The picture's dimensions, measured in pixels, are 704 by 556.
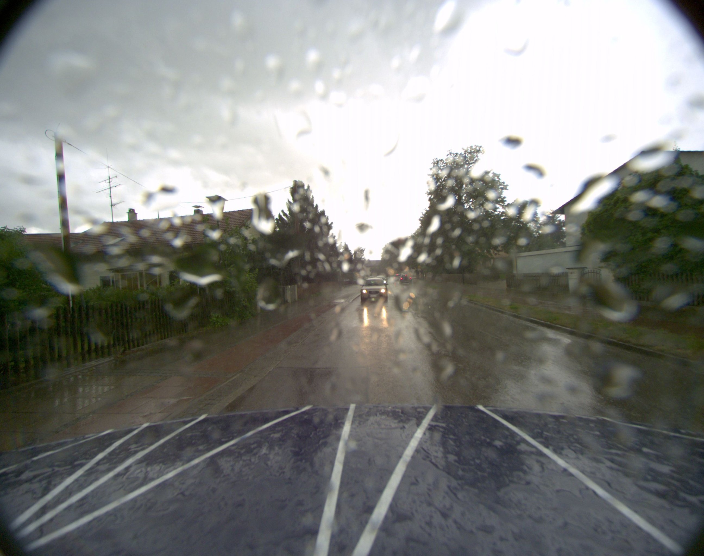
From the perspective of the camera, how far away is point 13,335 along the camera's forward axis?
3364 millimetres

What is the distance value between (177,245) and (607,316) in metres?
21.0

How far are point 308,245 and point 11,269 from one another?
1912cm

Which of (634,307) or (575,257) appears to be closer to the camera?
(634,307)

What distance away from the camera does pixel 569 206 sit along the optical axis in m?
24.5

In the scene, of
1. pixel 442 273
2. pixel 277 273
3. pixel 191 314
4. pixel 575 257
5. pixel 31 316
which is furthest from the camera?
pixel 442 273

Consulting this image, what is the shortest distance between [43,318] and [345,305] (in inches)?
460

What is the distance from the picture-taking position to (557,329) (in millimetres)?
6713

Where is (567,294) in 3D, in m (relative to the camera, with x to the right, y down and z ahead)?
(9.86, 0.63, 11.40)

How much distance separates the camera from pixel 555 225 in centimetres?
5479

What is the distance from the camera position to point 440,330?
7.40m

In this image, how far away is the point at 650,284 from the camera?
315 inches

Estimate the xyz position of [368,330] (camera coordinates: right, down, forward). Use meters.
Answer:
(0.48, 1.55, 7.74)

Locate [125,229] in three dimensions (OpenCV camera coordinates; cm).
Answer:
(-1816, -405, 1971)

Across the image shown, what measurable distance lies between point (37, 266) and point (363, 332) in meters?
6.51

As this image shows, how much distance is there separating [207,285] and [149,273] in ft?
37.1

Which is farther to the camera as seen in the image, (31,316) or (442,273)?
(442,273)

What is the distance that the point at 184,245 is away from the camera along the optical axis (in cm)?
1574

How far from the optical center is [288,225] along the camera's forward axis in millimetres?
23970

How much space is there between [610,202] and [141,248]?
2464 cm

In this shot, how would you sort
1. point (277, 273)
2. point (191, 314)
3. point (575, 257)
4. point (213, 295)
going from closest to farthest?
point (191, 314)
point (213, 295)
point (277, 273)
point (575, 257)

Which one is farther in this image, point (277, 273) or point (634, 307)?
point (277, 273)

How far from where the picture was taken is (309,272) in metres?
21.8
